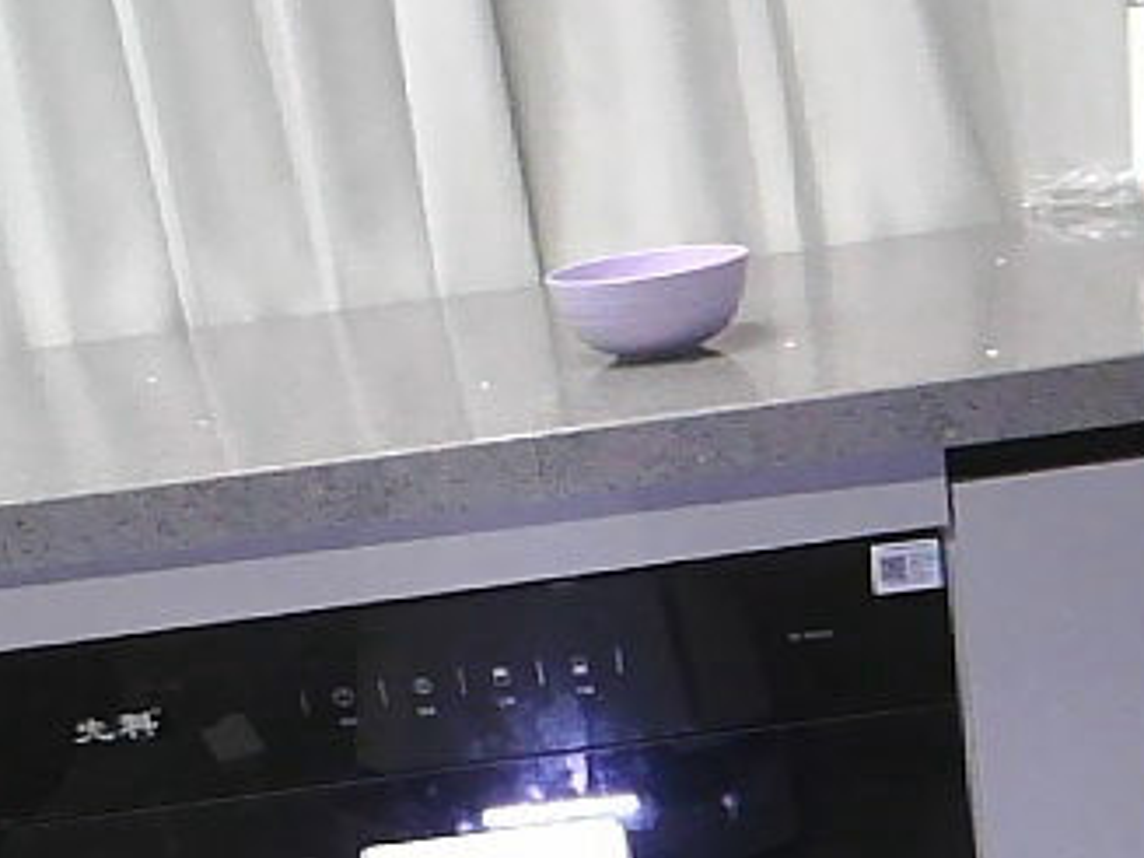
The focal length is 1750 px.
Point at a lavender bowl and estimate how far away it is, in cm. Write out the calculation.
Position in the image: (634, 306)
Opposite edges: (563, 317), (742, 287)
Apparent size = √((742 - 563)² + (317 - 287)²) = 181 px
True size ≈ 11.6 cm
Distance from the camera = focal length × true size / apparent size = 1750 × 11.6 / 181 = 112.2 cm
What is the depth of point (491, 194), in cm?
154.6
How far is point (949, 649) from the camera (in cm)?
103.5
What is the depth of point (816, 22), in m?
1.519
